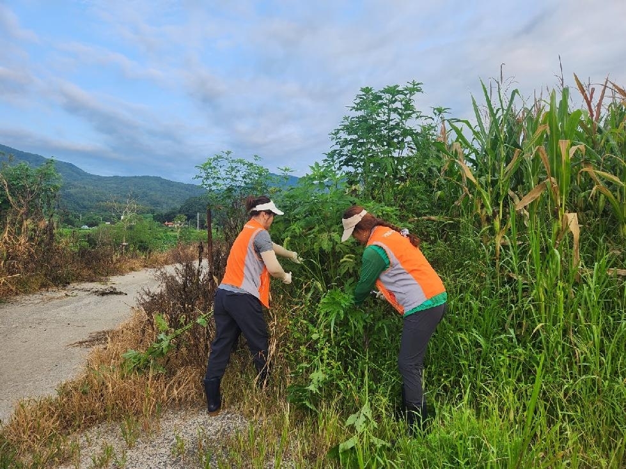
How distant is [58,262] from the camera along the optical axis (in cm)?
909

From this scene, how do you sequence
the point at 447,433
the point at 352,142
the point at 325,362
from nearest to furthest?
the point at 447,433, the point at 325,362, the point at 352,142

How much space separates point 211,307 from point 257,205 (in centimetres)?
141

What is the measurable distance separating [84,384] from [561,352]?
13.2ft

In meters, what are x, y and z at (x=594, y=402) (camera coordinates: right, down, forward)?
(1.89, 1.13, 2.59)

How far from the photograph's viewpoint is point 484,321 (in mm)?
3049

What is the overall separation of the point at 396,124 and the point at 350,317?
6.86 ft

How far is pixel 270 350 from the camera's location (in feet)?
10.7

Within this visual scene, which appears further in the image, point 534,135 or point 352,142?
point 352,142

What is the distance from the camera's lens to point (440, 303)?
2.73 metres

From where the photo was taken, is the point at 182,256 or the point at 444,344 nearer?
the point at 444,344

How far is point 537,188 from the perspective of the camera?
295 cm

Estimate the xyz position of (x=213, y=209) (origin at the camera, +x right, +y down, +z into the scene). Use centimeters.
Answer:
(-118, -30, 457)

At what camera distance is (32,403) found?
140 inches

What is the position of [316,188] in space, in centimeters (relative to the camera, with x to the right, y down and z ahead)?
(4, -42, 352)

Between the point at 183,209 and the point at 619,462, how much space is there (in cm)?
3369

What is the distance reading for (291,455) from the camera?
8.44 ft

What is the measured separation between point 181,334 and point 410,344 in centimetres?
247

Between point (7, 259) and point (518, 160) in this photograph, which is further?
point (7, 259)

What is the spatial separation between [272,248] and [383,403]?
145 cm

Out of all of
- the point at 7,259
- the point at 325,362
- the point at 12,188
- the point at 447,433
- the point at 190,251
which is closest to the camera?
the point at 447,433

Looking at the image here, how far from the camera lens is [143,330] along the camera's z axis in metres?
4.61

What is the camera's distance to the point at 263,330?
130 inches
